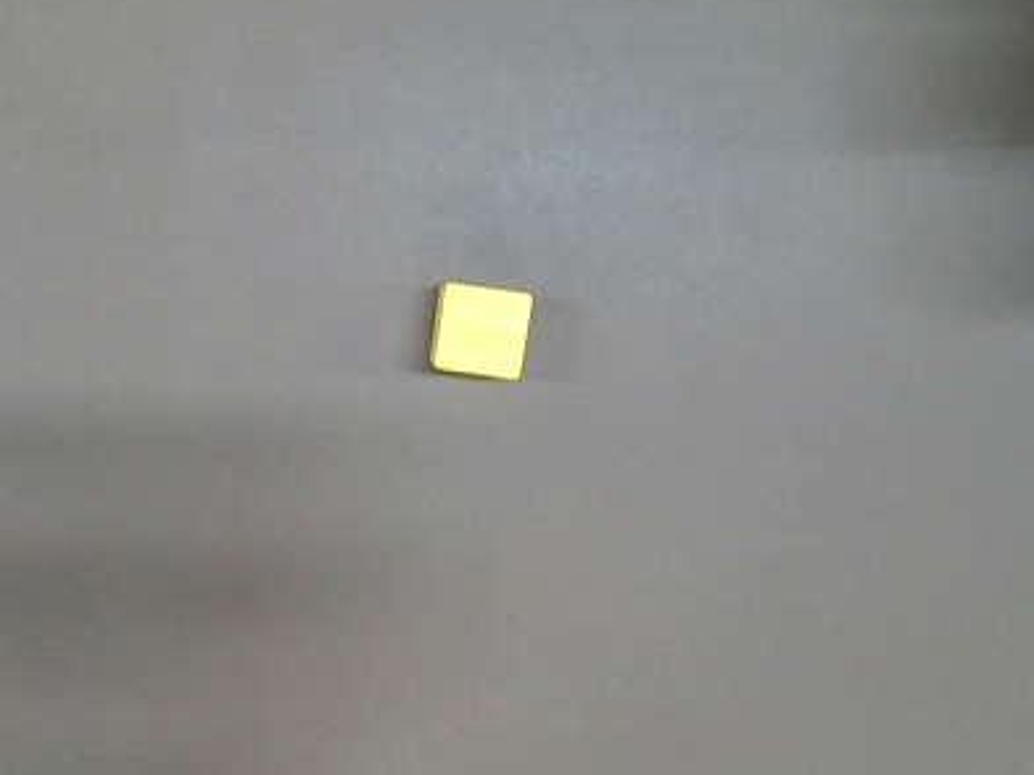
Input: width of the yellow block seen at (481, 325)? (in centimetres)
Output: Approx. 5.1 centimetres.
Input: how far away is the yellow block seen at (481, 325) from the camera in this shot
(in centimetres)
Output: Approx. 58.3 centimetres.
